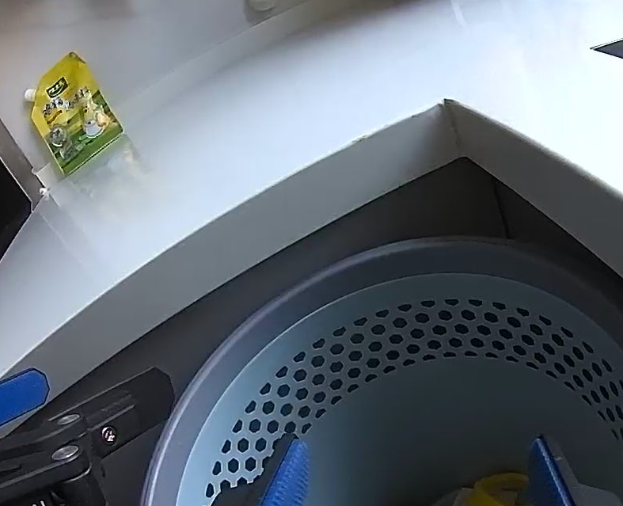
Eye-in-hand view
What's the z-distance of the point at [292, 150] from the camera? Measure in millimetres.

277 millimetres

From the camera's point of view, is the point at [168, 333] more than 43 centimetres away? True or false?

False

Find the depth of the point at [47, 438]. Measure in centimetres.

10.8 centimetres

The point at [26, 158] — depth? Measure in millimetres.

744 millimetres

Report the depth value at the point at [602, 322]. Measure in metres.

0.185 metres

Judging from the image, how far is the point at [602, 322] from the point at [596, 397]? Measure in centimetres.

5.9 centimetres

